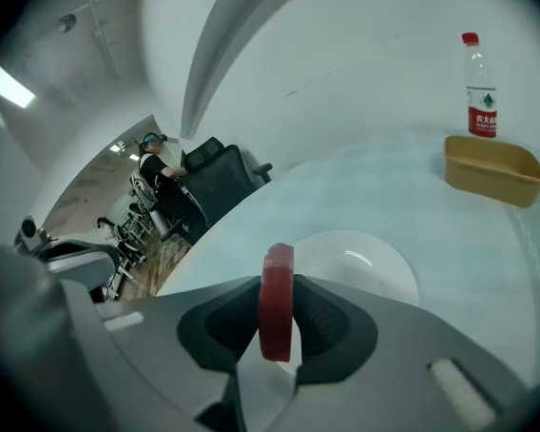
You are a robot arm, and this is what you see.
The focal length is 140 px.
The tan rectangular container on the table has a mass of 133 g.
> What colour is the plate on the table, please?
The plate is white.
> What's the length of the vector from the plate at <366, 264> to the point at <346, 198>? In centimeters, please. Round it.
About 13 centimeters
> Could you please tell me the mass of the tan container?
133 g
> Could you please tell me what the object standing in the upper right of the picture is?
A plastic bottle
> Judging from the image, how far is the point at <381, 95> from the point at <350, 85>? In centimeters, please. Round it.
About 11 centimeters
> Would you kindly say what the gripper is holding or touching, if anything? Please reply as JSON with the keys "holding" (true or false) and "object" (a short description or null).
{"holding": true, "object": "reddish elongated piece"}
